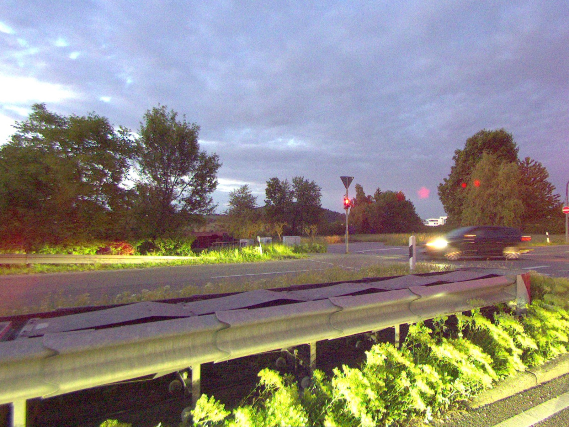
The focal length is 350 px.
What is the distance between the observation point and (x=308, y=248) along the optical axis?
20.0 m

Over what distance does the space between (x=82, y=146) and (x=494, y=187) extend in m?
32.6

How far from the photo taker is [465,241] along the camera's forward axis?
14807 millimetres

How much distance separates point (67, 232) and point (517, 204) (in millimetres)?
35188

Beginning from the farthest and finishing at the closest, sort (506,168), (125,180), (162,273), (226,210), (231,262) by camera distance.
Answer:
1. (226,210)
2. (506,168)
3. (125,180)
4. (231,262)
5. (162,273)

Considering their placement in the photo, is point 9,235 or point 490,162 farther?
point 490,162

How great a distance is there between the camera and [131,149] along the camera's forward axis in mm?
16041

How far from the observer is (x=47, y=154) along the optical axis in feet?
49.6

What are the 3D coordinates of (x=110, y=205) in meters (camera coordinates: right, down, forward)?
(-7.91, -0.36, 16.40)

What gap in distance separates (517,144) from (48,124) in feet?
137

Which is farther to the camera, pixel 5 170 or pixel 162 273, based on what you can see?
pixel 5 170

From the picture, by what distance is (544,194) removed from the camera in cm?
3380

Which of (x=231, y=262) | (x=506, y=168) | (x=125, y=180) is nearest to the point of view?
(x=231, y=262)

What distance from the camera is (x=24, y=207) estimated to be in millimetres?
15891

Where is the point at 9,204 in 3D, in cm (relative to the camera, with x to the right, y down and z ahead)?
(-1196, -36, 1596)

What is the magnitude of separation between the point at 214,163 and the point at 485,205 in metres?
27.1

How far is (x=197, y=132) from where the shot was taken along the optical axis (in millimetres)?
17147

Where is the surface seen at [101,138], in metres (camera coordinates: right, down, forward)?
(-7.85, -3.10, 15.50)

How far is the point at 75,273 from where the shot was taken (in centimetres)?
1161

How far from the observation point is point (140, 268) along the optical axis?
1301 cm

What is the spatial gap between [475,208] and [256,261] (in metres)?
27.1

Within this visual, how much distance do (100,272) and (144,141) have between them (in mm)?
7586

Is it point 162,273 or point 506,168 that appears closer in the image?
point 162,273
